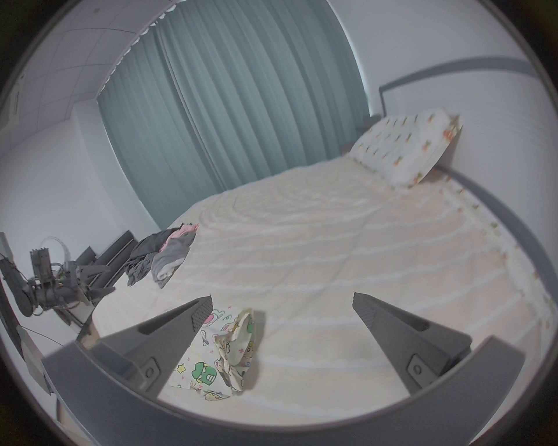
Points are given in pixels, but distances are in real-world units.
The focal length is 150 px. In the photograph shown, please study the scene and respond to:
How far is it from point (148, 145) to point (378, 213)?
2.459 m

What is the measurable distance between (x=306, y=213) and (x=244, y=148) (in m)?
1.238

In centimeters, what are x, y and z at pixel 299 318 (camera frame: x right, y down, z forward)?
(4.0, 18.2, 25.9)

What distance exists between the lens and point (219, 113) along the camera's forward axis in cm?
123.7

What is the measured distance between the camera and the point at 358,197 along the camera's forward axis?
51.3 cm

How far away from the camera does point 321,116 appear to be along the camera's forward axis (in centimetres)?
119.4

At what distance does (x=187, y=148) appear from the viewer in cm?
145.4

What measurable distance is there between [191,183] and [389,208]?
2.010 metres

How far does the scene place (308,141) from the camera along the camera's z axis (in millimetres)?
1331

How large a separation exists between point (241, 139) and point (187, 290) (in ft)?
4.739

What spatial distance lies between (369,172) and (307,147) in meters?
0.874

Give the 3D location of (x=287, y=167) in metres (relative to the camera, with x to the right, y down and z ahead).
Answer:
(0.094, -0.583, 1.496)

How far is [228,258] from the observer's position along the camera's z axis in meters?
0.495

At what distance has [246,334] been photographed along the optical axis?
0.769 ft

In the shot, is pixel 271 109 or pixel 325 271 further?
pixel 271 109

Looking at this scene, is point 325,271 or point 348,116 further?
point 348,116

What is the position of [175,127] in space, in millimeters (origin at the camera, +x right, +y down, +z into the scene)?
(-1177, -1090, 1315)

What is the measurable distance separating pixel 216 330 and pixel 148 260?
76.6cm

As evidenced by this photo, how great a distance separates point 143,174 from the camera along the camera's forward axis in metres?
1.670

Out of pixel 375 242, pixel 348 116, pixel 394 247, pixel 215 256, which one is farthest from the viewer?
pixel 348 116

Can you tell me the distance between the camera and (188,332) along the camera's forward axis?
0.205ft

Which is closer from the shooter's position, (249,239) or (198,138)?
(249,239)

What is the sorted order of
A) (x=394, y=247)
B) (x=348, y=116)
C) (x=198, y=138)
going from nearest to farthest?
(x=394, y=247)
(x=348, y=116)
(x=198, y=138)
